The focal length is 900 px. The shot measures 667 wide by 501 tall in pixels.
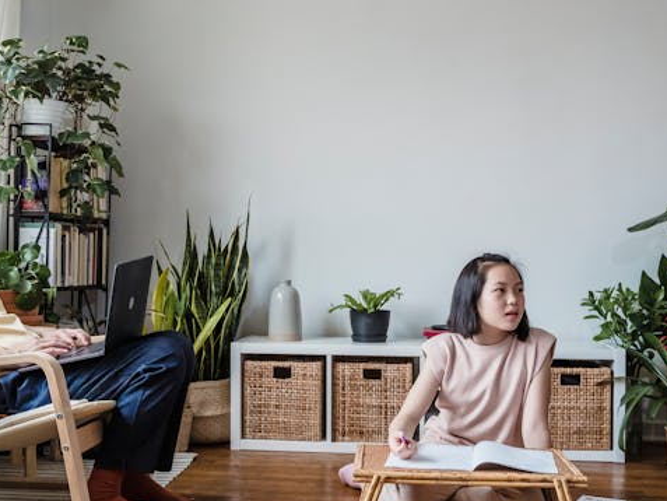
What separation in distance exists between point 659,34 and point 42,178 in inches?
106

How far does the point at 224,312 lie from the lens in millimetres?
3763

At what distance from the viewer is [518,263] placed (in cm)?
385

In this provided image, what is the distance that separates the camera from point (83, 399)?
2549mm

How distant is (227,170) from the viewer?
4183 mm

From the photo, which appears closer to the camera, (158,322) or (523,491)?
(523,491)

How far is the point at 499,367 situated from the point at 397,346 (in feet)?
3.61

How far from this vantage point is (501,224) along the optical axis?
4.06m

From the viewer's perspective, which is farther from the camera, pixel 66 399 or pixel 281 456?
pixel 281 456

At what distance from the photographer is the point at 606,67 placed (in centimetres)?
404

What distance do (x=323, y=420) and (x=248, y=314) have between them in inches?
28.6

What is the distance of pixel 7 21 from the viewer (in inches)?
143

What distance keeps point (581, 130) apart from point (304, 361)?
5.23 ft

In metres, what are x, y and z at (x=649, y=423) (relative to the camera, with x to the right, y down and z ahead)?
(1.39, 0.76, 4.01)

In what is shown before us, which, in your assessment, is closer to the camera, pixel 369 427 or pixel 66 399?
pixel 66 399

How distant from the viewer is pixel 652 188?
4.02m

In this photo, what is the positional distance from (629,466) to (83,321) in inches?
95.5

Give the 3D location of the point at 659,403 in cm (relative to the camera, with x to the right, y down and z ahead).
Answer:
(122, 57, 342)

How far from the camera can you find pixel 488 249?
409cm

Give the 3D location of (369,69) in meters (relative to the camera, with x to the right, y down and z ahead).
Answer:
(0.16, -0.82, 4.13)

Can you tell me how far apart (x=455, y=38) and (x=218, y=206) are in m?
1.31
